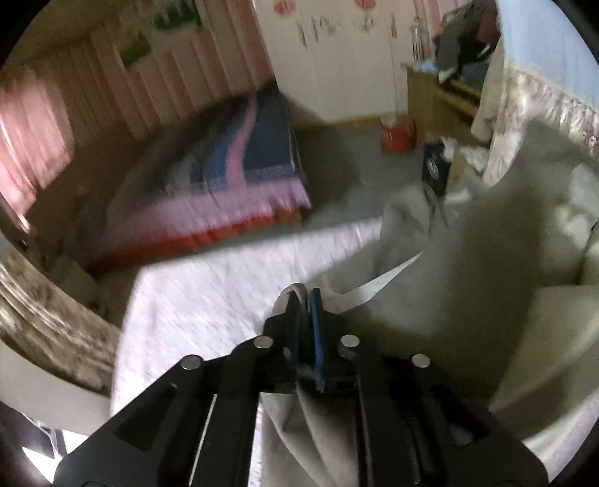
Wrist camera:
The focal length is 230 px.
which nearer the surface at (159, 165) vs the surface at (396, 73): the surface at (159, 165)
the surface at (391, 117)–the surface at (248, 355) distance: 2.13 m
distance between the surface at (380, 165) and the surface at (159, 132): 2.54 m
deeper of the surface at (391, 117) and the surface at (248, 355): the surface at (391, 117)
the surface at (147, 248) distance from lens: 1.30 m
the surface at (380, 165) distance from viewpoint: 1.66 m
